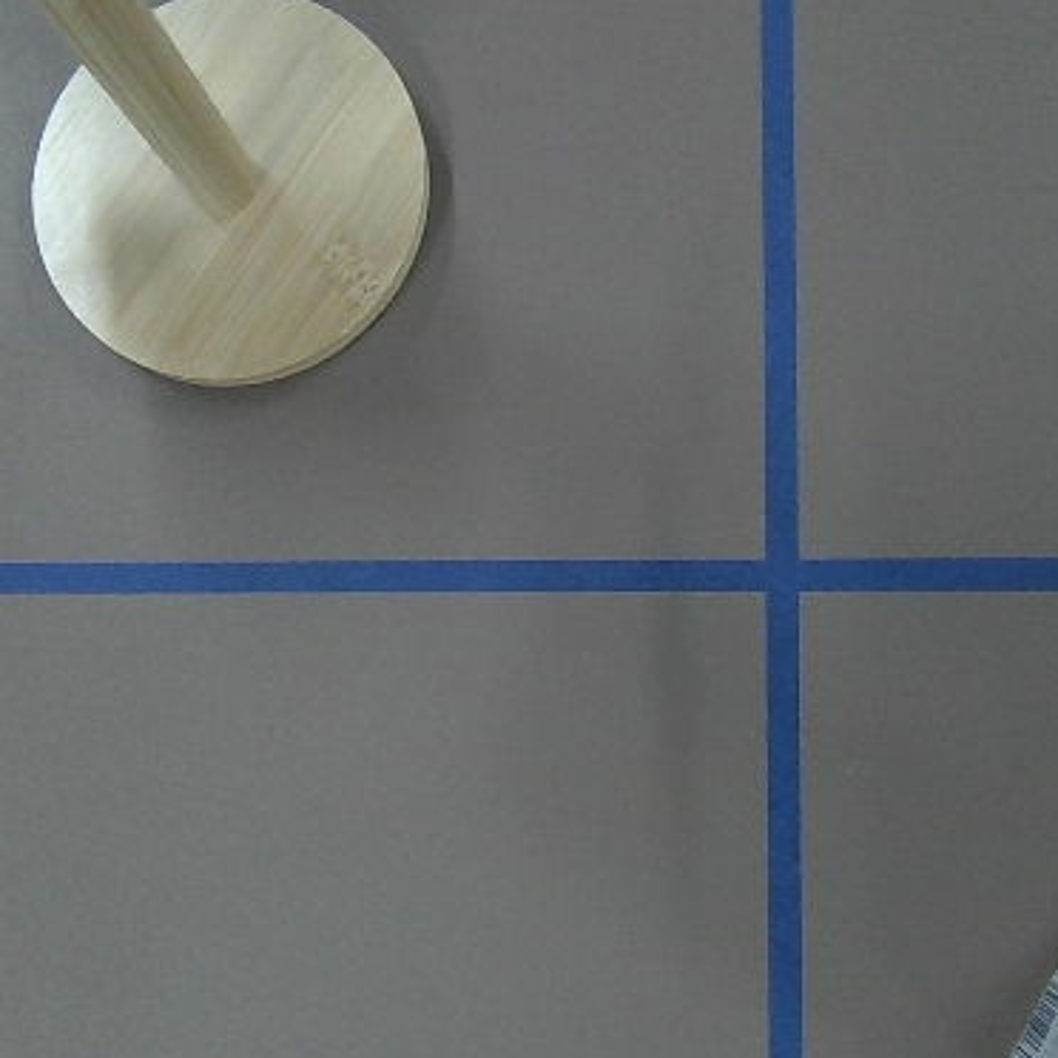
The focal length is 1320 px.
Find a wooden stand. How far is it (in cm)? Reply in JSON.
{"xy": [228, 246], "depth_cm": 41.1}
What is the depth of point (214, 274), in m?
0.411
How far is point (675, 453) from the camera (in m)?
0.408
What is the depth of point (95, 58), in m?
0.315
